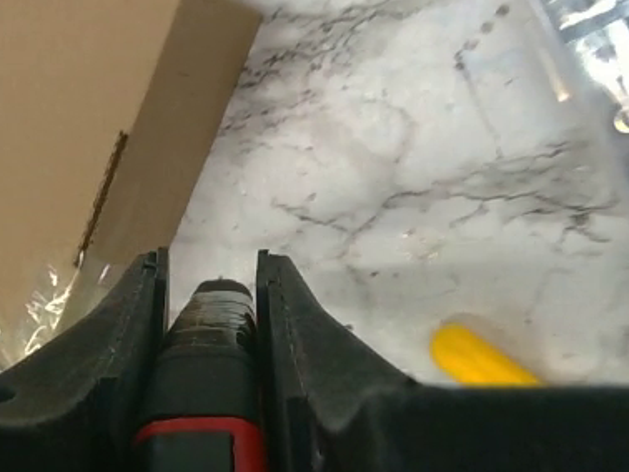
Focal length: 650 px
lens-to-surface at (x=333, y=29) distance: 27 cm
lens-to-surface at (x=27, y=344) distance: 27 cm
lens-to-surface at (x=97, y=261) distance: 26 cm
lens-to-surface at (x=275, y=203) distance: 29 cm
